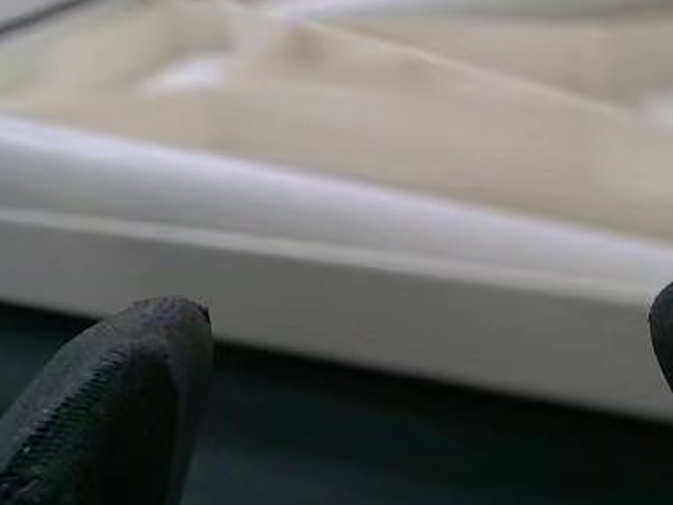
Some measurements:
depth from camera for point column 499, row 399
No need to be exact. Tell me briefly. Along the camera's viewing axis, point column 499, row 399 is 0.17 m out.
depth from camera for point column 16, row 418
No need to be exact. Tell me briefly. Along the camera's viewing axis, point column 16, row 418 is 0.07 m out.
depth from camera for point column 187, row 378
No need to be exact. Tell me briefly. Along the camera's viewing axis, point column 187, row 378 is 0.09 m out.
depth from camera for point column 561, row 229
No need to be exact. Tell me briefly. Along the camera's viewing axis, point column 561, row 229 is 0.14 m out.
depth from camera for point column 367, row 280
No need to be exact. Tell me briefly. Along the camera's viewing axis, point column 367, row 280 is 0.15 m out.
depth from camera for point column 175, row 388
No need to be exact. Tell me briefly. Along the camera's viewing axis, point column 175, row 388 is 0.08 m out.
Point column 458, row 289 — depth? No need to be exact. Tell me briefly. The distance from the camera to point column 458, row 289 is 0.14 m.
